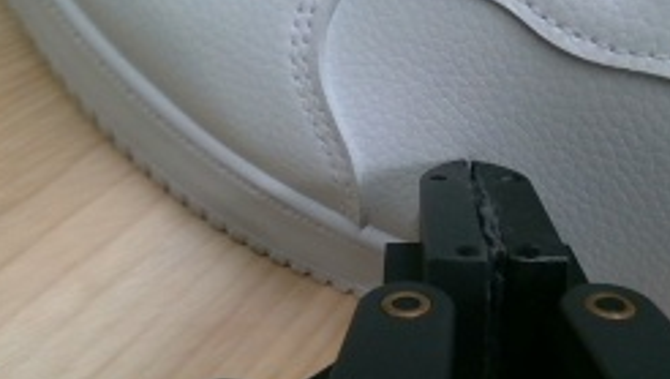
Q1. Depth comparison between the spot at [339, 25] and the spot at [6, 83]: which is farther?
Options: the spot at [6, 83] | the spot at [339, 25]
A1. the spot at [6, 83]

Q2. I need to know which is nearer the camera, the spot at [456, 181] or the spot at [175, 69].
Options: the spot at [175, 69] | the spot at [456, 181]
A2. the spot at [456, 181]

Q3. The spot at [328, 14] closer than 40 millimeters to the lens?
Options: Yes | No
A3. No

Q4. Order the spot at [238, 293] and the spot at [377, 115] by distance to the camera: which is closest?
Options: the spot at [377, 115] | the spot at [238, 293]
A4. the spot at [377, 115]

